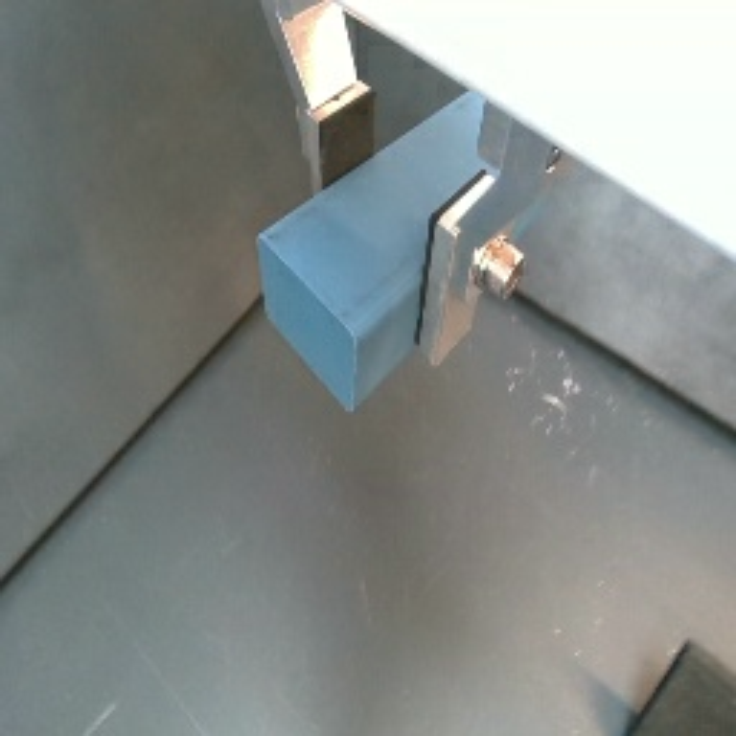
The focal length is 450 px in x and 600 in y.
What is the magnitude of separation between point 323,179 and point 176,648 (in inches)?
6.47

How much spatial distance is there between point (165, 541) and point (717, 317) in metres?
0.308

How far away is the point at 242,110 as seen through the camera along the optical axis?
27.1 centimetres

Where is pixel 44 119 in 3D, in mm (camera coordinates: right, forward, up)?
(-148, 209, 89)

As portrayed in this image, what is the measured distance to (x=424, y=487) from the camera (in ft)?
0.777

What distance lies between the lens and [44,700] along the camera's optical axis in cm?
18.8

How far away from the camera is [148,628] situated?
20.2 cm

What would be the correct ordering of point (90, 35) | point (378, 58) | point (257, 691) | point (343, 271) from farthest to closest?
point (378, 58) → point (90, 35) → point (257, 691) → point (343, 271)

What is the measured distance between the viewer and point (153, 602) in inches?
8.13

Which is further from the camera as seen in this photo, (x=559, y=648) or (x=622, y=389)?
(x=622, y=389)

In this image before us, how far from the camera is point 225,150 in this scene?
0.265 m

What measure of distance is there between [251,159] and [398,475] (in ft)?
0.552

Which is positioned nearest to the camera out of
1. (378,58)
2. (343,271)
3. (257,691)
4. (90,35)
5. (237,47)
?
(343,271)

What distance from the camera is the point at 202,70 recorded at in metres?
0.255

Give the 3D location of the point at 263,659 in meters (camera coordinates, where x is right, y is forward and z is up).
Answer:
(-0.042, 0.197, -0.096)

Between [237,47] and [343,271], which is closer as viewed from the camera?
[343,271]

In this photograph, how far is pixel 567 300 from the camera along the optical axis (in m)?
0.280

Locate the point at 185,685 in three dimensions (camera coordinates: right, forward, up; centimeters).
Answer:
(-7.5, 19.2, -10.2)

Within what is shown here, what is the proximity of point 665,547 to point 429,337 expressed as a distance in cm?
18.1

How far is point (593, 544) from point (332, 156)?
19.2 centimetres

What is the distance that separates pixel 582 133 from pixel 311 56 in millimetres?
85

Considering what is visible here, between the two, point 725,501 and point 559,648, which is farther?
point 725,501

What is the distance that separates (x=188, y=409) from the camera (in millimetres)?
253
